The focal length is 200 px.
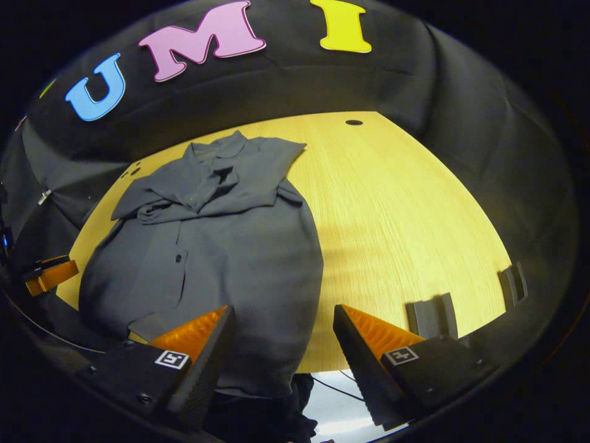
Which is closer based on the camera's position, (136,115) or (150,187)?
(150,187)

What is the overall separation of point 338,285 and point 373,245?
0.076 metres

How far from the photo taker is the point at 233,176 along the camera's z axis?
35.2cm

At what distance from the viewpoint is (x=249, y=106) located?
1.806ft

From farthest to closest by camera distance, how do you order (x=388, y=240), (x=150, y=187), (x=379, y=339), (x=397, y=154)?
(x=397, y=154), (x=150, y=187), (x=388, y=240), (x=379, y=339)

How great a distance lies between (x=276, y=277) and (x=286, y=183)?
0.569 ft

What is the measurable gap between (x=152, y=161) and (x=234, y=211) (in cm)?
61.5

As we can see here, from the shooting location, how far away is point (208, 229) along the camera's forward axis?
287 mm

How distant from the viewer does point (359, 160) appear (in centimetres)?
37.4

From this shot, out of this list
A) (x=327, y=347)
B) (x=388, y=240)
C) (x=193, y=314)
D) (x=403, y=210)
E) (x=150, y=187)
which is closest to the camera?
(x=327, y=347)

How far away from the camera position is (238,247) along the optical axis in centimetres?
25.7

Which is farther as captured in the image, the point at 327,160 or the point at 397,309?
the point at 327,160

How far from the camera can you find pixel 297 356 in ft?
0.505

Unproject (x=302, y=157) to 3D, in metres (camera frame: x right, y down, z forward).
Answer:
(0.019, -0.160, 0.411)

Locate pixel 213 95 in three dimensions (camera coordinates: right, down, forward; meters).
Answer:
(-0.249, -0.467, 0.469)

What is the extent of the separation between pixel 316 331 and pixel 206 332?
12.5 centimetres

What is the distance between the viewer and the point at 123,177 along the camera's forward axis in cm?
58.4

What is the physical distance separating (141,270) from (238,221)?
0.200 m

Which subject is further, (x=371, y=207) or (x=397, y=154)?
(x=397, y=154)

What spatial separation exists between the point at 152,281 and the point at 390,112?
887 millimetres

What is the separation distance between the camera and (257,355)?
156mm

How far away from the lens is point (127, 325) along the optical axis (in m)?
0.174

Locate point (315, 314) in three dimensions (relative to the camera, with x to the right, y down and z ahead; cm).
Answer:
(2.4, 11.1, 18.7)
